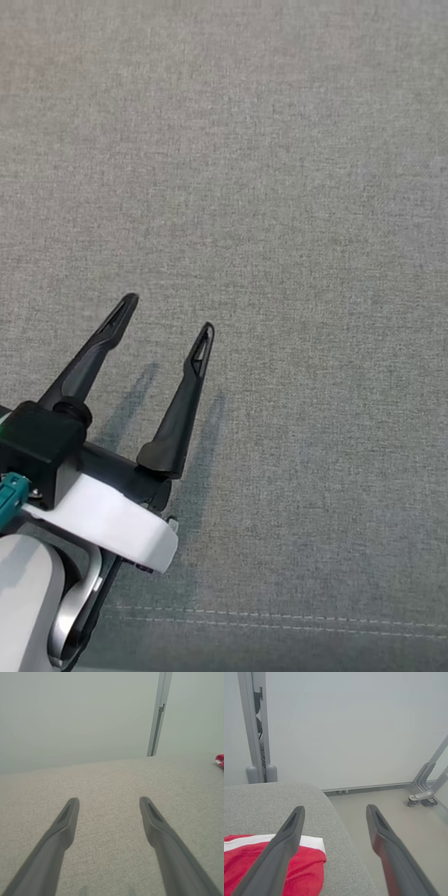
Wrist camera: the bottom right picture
* **the point at (250, 682) depth (cm):** 44
* **dist the point at (268, 761) to the point at (310, 713) (cm):** 26
* **straight-line distance the point at (376, 827) to the point at (250, 682) (cm):** 55
